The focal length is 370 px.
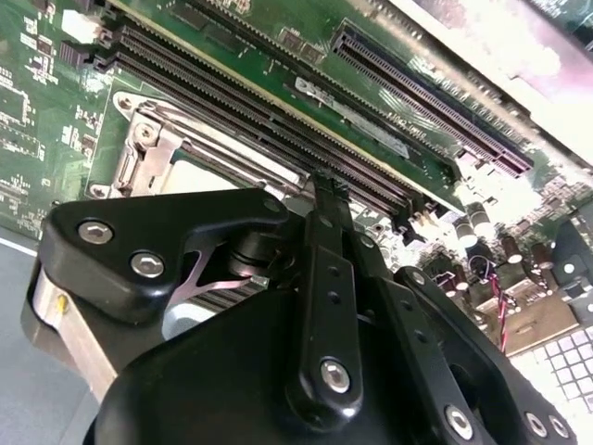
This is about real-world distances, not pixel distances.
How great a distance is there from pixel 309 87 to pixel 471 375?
9.6 cm

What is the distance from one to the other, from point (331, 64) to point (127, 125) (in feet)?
0.293

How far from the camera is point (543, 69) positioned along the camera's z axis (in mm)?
60

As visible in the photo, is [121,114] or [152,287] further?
[121,114]

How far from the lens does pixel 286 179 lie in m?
0.163

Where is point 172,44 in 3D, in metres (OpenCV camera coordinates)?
(-0.044, -0.064, 0.132)

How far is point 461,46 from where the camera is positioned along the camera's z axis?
0.194ft

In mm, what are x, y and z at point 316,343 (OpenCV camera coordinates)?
(4, 22, 67)

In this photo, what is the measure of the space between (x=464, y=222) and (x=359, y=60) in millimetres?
94

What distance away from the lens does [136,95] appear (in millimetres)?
145

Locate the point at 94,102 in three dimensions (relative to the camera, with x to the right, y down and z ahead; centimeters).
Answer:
(-8.3, -4.9, 15.0)

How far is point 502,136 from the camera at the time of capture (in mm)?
138

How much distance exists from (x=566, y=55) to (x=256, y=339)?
73 mm

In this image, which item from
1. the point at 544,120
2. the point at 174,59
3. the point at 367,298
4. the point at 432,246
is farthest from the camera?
the point at 432,246

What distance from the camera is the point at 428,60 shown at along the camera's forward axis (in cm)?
12.6

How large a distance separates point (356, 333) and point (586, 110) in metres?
0.058

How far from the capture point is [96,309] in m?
0.070

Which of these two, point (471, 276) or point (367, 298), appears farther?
point (471, 276)

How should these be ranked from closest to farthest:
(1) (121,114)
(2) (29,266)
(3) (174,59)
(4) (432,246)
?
1. (3) (174,59)
2. (1) (121,114)
3. (4) (432,246)
4. (2) (29,266)

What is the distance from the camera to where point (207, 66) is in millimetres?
136

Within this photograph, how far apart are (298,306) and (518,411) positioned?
0.167 ft

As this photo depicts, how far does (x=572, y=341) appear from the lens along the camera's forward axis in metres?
0.159

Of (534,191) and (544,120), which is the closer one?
(544,120)
